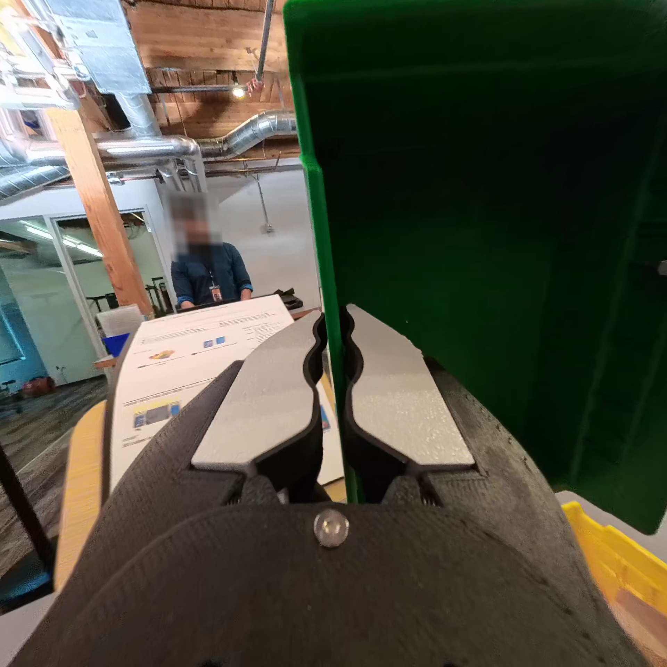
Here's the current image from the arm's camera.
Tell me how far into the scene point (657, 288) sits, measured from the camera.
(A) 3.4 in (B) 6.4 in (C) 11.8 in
B
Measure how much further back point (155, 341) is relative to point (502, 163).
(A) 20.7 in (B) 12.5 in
B
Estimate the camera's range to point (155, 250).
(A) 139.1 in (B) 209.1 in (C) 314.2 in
A
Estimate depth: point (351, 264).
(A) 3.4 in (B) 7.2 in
B
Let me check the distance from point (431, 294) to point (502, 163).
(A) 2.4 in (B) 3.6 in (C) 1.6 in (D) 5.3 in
B
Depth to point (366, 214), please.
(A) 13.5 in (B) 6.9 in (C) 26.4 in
B
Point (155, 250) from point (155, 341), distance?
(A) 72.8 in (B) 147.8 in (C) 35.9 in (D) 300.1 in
B
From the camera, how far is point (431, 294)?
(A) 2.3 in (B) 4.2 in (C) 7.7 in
C
